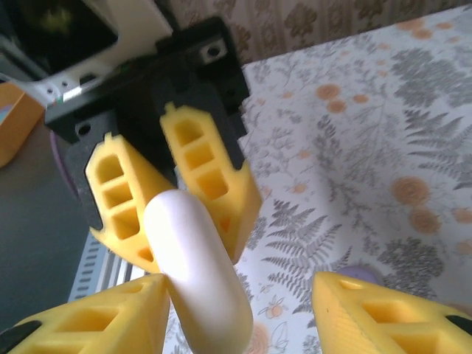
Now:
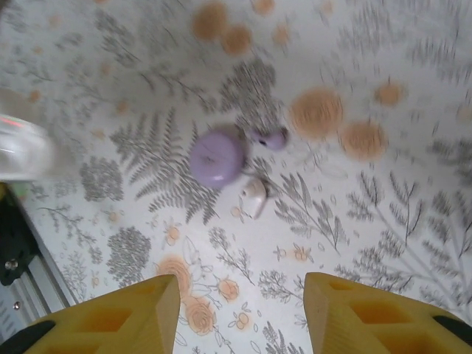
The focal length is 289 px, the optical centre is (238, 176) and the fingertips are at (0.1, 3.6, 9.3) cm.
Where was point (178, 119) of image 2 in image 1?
[338, 234]
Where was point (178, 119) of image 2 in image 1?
[339, 235]
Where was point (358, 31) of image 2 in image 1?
out of view
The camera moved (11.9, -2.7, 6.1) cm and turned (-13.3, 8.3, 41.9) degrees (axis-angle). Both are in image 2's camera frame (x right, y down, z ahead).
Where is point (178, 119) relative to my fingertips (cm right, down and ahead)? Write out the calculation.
Same point in image 1: (338, 234)
Lens distortion: small
Without the rotation = (338, 234) rotated by (13.3, -8.3, -41.9) degrees = (286, 107)
Disparity in x = 286 − 178 = 108 px
Pixels from centre = 286 − 238 = 48 px
Depth = (focal length × move right − pixels from centre × move ahead) / disparity = (289 × 11.9 − 48 × 6.1) / 108 = (3439.1 − 292.8) / 108 = 3146.3 / 108 = 29.1 cm
Right of the camera = (x − centre x) × depth / focal length = (178 − 238) × 29.1 / 289 = -6.0 cm
Down from the camera = (y − centre y) × depth / focal length = (119 − 176) × 29.1 / 289 = -5.7 cm
From the fingertips = (right, down, depth) − fingertips = (-6.0, -5.7, 29.1) − (0.1, 3.6, 9.3) = (-6.1, -9.3, 19.8) cm
Would the fingertips close on that exact spot? no
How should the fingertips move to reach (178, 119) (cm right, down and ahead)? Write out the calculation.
Same point in image 1: (339, 235)
Lens distortion: small
Without the rotation = (339, 235) rotated by (13.3, -8.3, -41.9) degrees = (288, 107)
Disparity in x = 288 − 178 = 110 px
Pixels from centre = 288 − 238 = 50 px
Depth = (focal length × move right − pixels from centre × move ahead) / disparity = (289 × 11.9 − 50 × 6.1) / 110 = (3439.1 − 305) / 110 = 3134.1 / 110 = 28.5 cm
Right of the camera = (x − centre x) × depth / focal length = (178 − 238) × 28.5 / 289 = -5.9 cm
Down from the camera = (y − centre y) × depth / focal length = (119 − 176) × 28.5 / 289 = -5.6 cm
From the fingertips = (right, down, depth) − fingertips = (-5.9, -5.6, 28.5) − (0.1, 3.6, 9.3) = (-6.0, -9.2, 19.2) cm
Would the fingertips close on that exact spot? no
